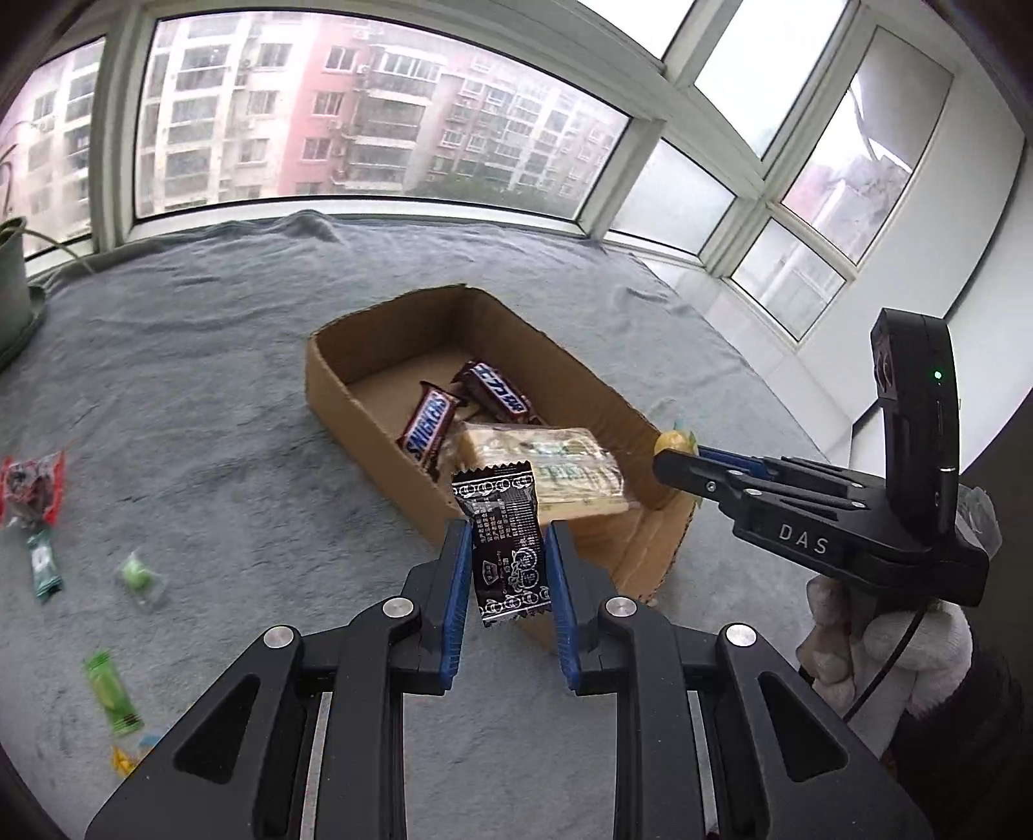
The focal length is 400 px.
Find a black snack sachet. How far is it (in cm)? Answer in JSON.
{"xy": [507, 542], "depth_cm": 11.6}
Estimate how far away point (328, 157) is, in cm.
42.0
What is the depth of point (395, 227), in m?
0.512
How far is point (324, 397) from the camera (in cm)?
23.4
